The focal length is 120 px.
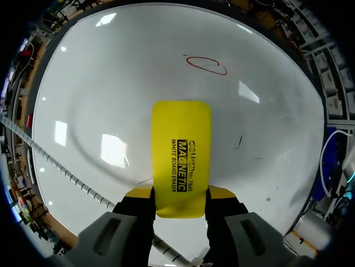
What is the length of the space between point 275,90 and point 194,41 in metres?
0.153

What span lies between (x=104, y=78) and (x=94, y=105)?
0.039 m

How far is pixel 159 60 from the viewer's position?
0.125 meters

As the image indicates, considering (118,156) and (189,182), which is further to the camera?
(118,156)

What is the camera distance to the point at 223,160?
137 millimetres

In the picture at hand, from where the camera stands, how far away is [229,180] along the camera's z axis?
0.457ft

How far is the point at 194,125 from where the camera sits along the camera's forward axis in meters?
0.088

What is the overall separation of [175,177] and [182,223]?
0.110 metres

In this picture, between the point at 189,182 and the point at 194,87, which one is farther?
the point at 194,87

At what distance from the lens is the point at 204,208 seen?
8.8 cm

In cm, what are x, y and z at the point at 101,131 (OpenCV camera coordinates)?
(-10.0, -0.6, 12.4)

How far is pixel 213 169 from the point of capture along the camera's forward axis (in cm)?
13.6

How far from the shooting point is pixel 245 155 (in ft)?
0.456

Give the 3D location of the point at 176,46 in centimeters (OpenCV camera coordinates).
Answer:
(-0.5, -12.1, 12.5)

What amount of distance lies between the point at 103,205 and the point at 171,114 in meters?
0.172

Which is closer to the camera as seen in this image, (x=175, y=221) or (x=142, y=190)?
(x=142, y=190)

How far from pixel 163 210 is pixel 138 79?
14.5 cm

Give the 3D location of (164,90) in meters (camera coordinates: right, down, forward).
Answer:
(-0.018, -0.053, 0.128)

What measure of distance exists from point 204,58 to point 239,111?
84 mm

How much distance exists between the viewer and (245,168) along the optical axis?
0.460ft

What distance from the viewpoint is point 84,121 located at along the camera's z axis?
0.398 ft

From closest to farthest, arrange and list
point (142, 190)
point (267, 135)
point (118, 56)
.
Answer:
point (142, 190)
point (118, 56)
point (267, 135)

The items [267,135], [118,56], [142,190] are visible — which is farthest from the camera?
[267,135]
